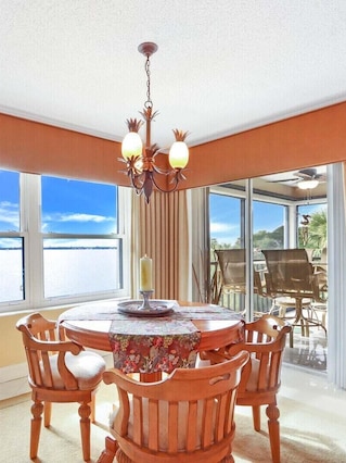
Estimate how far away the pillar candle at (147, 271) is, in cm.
221.1
